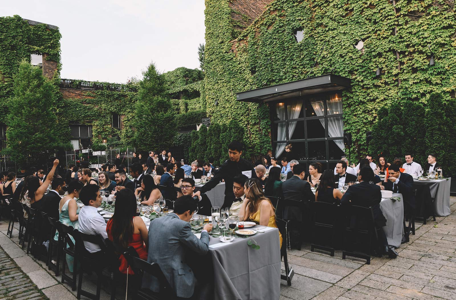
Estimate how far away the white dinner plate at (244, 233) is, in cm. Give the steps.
Edges: (235, 232), (256, 232)
Physical span ≈ 24.8 cm
Span in the image = 256 - 235 = 21 px
Focal length ≈ 290 px
Distance from the camera = focal length * physical span / span in the image = 290 * 24.8 / 21 = 342.5 cm
